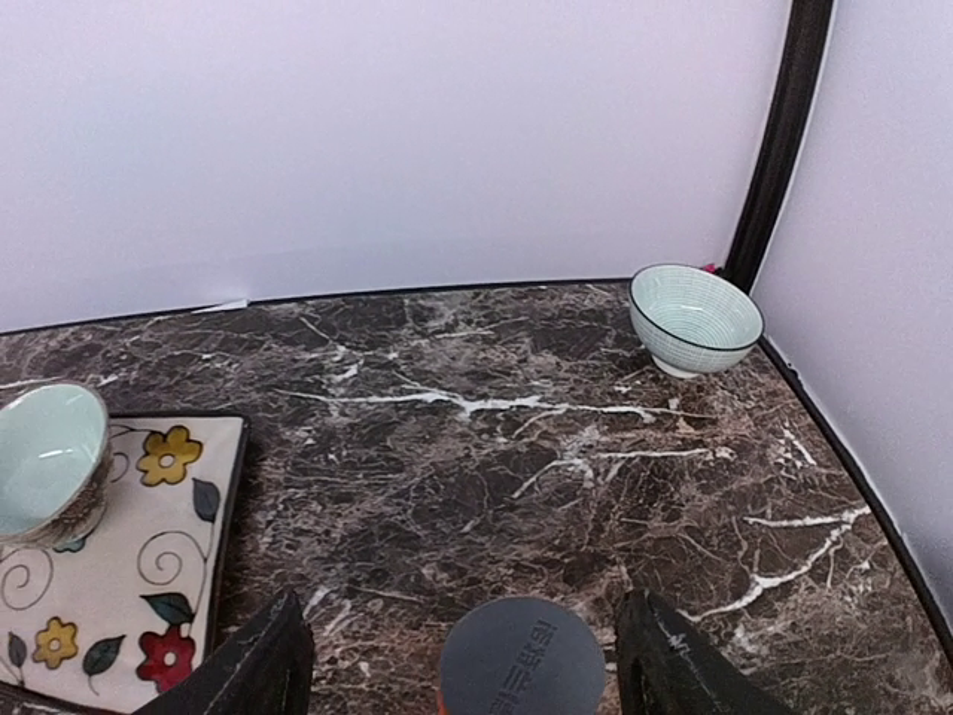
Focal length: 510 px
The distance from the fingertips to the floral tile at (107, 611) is 25.3 cm.
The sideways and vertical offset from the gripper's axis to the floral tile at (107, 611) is 20.2 cm to the left and 13.5 cm down.
